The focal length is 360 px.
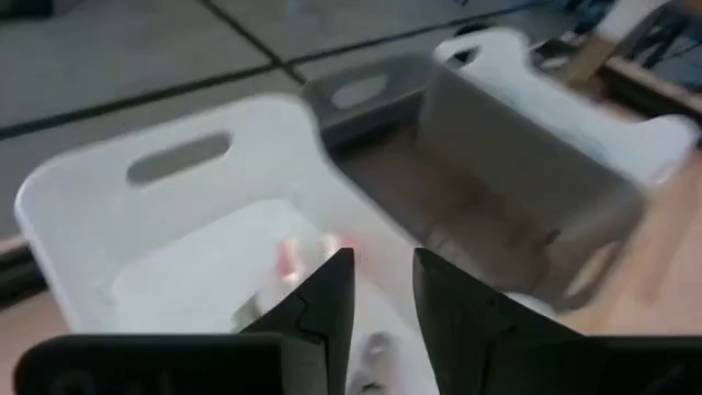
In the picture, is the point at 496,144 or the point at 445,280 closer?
the point at 445,280

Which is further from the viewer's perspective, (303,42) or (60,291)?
(303,42)

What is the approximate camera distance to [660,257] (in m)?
0.300

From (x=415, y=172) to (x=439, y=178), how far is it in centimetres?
2.2

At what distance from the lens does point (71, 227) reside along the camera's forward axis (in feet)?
0.498

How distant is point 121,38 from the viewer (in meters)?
1.830

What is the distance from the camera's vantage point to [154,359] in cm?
3.5

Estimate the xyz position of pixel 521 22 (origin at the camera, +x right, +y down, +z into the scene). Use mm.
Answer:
(1453, -1538, 3038)

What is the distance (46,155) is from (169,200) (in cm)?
147.3

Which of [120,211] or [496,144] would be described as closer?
[120,211]

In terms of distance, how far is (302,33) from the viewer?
7.342ft

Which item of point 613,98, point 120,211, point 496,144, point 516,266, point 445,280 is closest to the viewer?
point 445,280

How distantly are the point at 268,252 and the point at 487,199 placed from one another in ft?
0.620

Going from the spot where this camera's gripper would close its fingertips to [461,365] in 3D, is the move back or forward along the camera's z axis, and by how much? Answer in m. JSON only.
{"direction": "back", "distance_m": 0.038}

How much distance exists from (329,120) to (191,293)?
0.493 ft

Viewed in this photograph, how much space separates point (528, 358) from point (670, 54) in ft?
10.410

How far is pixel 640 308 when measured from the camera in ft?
0.848

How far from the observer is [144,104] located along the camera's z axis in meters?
1.527

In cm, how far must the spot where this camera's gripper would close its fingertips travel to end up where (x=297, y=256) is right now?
12.5

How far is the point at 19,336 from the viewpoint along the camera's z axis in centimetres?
17.4

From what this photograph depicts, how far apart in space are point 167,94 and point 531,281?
1.744 m

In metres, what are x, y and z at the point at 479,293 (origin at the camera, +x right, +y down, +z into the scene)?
(0.027, 0.020, 0.075)

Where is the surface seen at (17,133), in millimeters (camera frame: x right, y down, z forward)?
(-1241, -249, 1298)

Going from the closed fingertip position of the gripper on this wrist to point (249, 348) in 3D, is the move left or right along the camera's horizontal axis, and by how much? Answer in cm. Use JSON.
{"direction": "left", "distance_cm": 2.0}

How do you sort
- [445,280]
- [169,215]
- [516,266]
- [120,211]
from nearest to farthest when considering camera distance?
1. [445,280]
2. [120,211]
3. [169,215]
4. [516,266]

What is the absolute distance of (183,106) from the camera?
1.563 m

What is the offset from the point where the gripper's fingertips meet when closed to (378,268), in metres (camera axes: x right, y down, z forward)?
(0.005, 0.021, 0.101)
